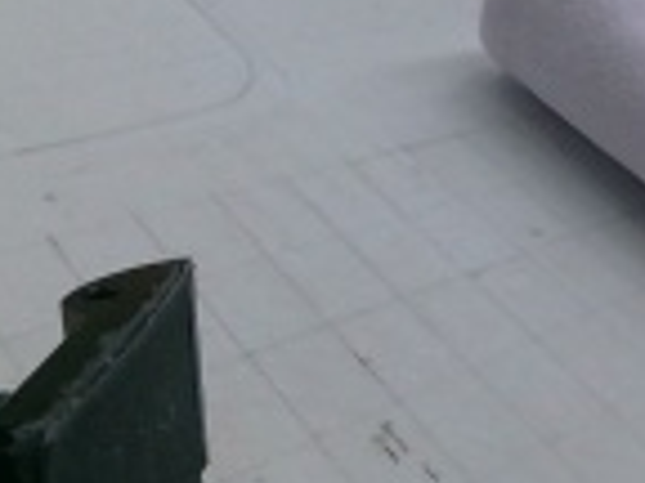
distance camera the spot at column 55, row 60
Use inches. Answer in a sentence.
The spot at column 55, row 60 has a depth from the camera of 10.6 in.
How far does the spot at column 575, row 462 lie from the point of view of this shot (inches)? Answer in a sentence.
The depth of the spot at column 575, row 462 is 7.3 in.
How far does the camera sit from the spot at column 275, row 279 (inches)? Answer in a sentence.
The camera sees the spot at column 275, row 279 at a depth of 8.4 in.
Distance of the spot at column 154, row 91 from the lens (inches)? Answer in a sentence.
The estimated depth of the spot at column 154, row 91 from the camera is 10.4 in.
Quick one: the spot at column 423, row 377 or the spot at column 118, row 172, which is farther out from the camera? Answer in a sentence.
Ranking the spot at column 118, row 172 and the spot at column 423, row 377 by depth, the farther comes out as the spot at column 118, row 172.
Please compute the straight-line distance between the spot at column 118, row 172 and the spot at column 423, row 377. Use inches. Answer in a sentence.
Measured point to point, the spot at column 118, row 172 and the spot at column 423, row 377 are 3.5 in apart.
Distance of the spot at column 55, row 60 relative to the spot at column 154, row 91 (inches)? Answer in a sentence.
The vector from the spot at column 154, row 91 to the spot at column 55, row 60 has a length of 1.1 in.
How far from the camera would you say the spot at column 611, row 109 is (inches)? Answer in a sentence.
The estimated depth of the spot at column 611, row 109 from the camera is 9.8 in.
